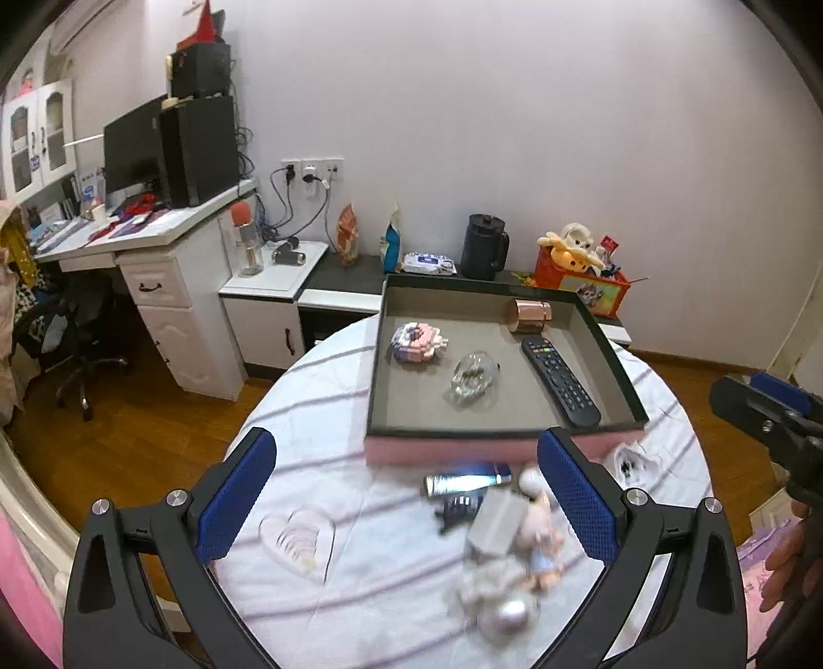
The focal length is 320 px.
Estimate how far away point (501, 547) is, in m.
0.190
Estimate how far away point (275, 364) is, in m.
1.172
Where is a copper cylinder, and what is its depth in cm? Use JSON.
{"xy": [530, 315], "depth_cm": 39.3}
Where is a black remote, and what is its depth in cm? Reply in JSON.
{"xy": [561, 381], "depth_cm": 33.6}
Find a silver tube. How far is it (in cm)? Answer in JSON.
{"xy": [463, 481], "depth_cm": 25.2}
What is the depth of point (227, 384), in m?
1.080
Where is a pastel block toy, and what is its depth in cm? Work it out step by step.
Pixel: (418, 342)
Edges: (391, 341), (446, 344)
Span in the image = sqrt((446 - 391)**2 + (344 - 341)**2) = 55 px
True span ~ 6.2 cm
Depth = focal length * true span / span in the image = 320 * 6.2 / 55 = 36.1 cm
